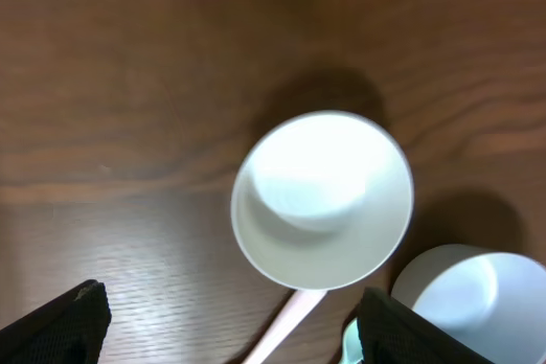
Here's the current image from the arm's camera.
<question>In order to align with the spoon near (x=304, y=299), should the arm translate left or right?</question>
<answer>The answer is right.</answer>
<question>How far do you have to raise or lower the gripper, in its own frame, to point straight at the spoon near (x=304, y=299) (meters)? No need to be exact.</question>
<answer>Go 0.13 m down.</answer>
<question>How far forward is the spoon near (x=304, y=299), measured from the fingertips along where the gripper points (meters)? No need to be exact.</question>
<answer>About 0.15 m along the axis.</answer>
